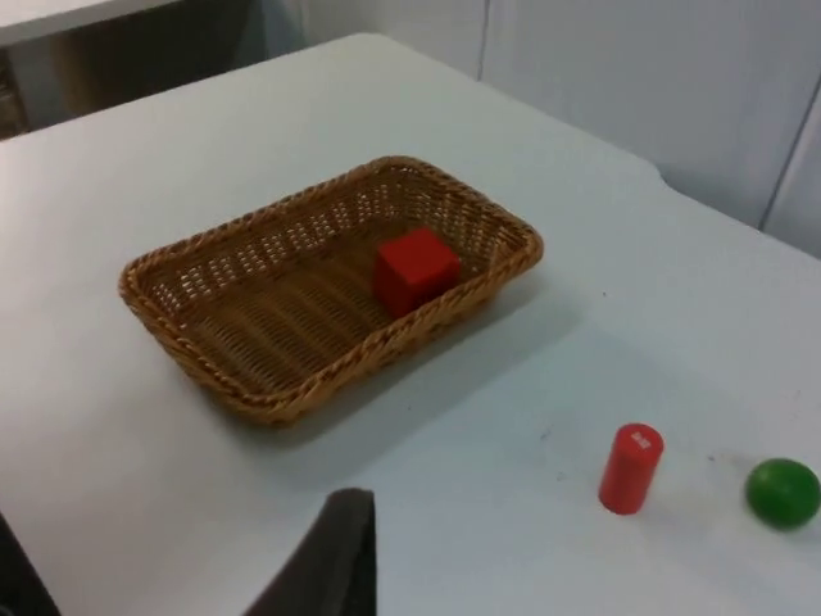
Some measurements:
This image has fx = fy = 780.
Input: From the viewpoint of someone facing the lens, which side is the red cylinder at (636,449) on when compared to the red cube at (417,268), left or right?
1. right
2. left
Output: 2
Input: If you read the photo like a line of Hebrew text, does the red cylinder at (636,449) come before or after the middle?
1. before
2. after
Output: 1
